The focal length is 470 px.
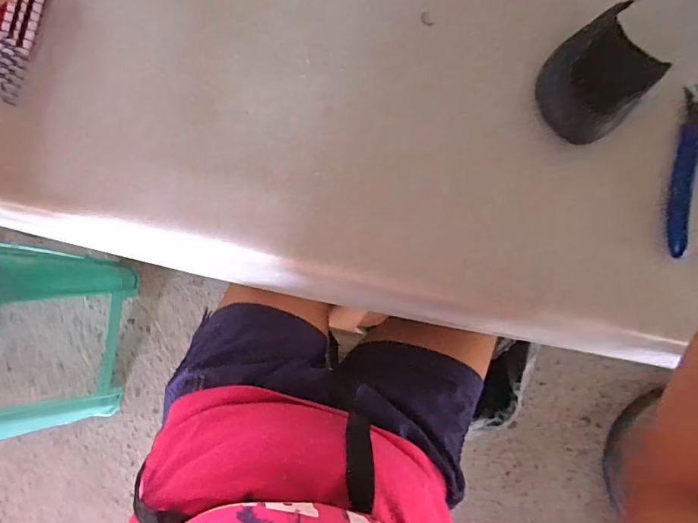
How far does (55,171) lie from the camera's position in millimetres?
303

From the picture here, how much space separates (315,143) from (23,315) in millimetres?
991

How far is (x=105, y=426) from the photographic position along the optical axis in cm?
98.5

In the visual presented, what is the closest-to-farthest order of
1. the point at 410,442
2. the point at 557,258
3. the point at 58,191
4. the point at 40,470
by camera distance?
the point at 58,191 < the point at 557,258 < the point at 410,442 < the point at 40,470

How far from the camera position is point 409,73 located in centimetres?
35.9

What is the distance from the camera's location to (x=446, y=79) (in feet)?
1.181

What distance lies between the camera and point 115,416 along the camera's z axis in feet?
3.251

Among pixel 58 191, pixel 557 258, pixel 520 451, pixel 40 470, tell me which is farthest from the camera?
pixel 520 451

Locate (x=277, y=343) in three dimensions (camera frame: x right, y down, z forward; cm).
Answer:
(-7.7, 8.7, 48.0)

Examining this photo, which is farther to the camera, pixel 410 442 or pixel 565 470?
pixel 565 470

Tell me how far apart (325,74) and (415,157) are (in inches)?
3.48

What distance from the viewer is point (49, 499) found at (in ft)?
3.103

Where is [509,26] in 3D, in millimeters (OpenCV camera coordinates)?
(113, -170, 377)

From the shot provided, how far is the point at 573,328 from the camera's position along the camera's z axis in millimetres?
369

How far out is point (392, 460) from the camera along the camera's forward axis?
412mm

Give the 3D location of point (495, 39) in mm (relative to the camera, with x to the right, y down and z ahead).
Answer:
(102, -158, 371)

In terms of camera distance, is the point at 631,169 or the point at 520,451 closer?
the point at 631,169

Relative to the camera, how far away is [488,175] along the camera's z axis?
35.1cm

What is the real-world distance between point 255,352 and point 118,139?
0.802 ft

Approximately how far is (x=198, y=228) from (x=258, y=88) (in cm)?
10.7

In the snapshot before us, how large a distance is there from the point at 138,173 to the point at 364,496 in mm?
296

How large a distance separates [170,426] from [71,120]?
0.965 ft

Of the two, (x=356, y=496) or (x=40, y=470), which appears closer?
(x=356, y=496)
